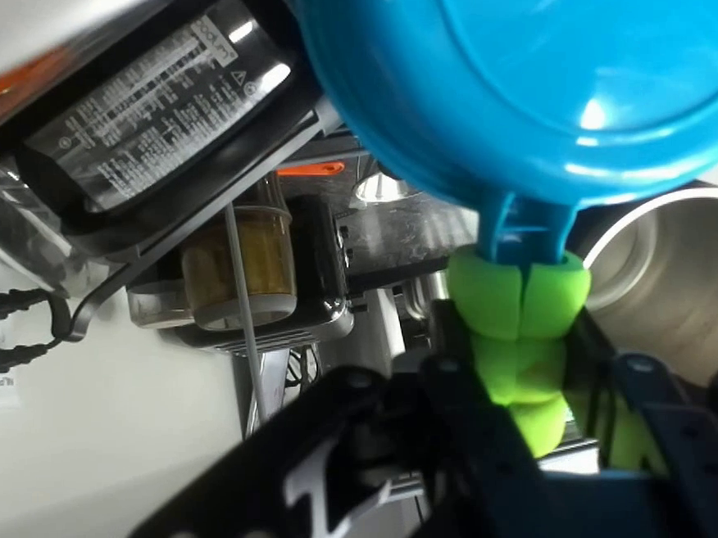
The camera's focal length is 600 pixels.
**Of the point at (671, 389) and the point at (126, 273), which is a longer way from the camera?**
The point at (126, 273) is deeper.

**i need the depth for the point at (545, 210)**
Its depth is about 133 mm.

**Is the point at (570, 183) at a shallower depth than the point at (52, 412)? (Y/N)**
Y.

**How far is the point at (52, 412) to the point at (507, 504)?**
Roughly 602 mm.

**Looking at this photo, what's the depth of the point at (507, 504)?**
I'd estimate 77 mm.

